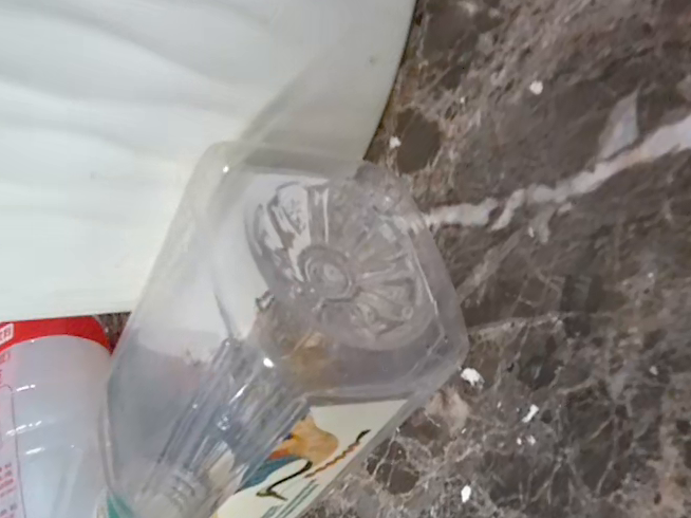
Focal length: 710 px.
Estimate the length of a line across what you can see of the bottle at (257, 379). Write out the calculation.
Actual size ≈ 7.2 cm
Opposite edges: (128, 323), (387, 435)
Size in the image = √((387 − 128)² + (435 − 323)²) = 282 px
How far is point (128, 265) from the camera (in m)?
0.185
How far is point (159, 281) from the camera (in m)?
0.170
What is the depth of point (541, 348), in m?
0.172
